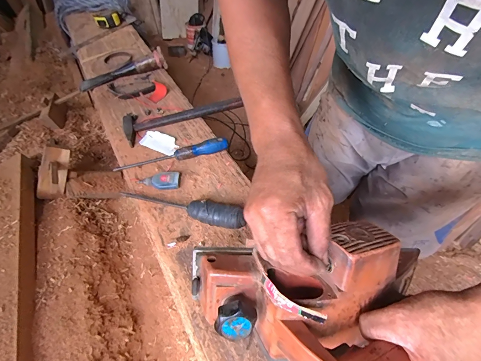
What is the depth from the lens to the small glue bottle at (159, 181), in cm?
51.1
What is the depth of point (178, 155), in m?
0.537
